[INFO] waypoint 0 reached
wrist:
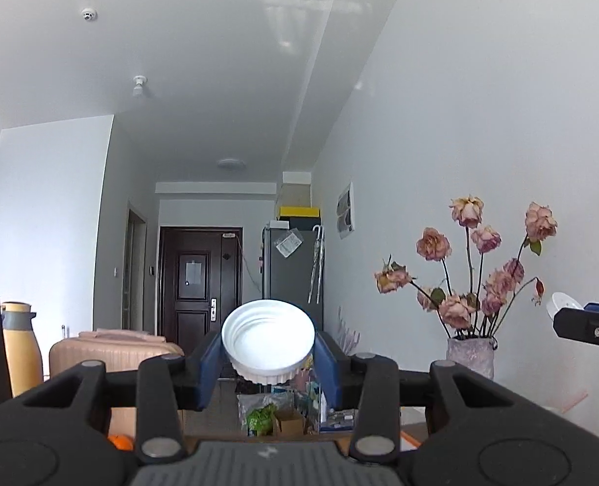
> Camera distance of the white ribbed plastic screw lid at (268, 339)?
Roughly 0.15 m.
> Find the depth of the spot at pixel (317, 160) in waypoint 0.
Roughly 3.78 m.
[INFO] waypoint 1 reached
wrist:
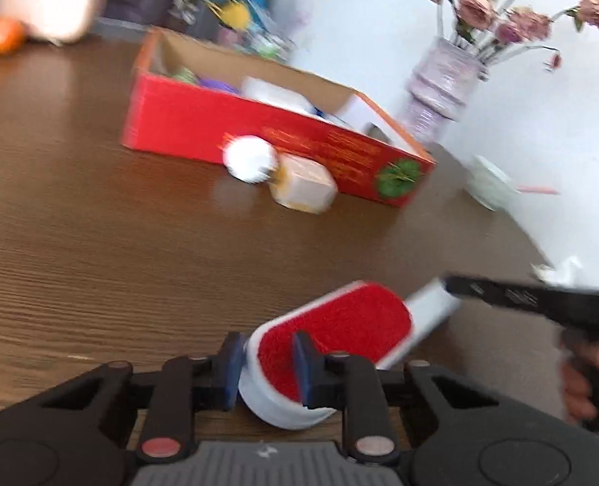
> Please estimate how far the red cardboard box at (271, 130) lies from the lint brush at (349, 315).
Roughly 0.19 m.
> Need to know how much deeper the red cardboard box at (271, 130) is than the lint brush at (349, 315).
Roughly 0.11 m.
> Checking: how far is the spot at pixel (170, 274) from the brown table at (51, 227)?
Roughly 0.08 m.
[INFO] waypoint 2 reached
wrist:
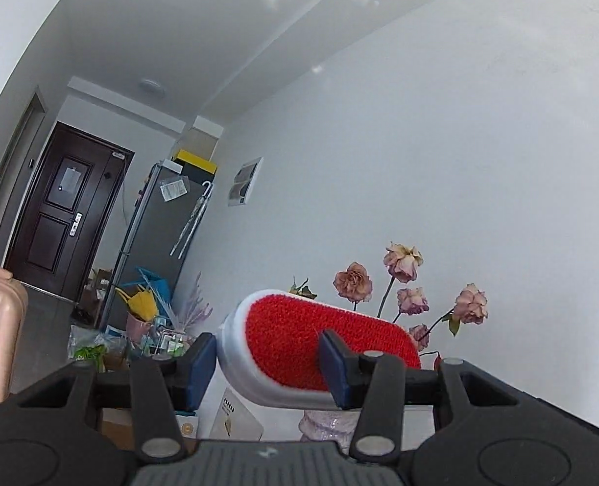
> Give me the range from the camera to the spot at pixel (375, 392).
Roughly 0.08 m.
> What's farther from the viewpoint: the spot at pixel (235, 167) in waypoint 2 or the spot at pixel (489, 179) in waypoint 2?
The spot at pixel (235, 167) in waypoint 2.
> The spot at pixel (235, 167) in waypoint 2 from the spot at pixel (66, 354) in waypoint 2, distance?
Roughly 2.11 m.
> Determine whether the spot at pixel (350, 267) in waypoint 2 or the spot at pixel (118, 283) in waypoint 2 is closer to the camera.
The spot at pixel (350, 267) in waypoint 2.
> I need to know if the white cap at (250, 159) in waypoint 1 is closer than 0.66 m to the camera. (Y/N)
Y.
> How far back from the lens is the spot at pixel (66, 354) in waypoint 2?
Roughly 2.47 m.
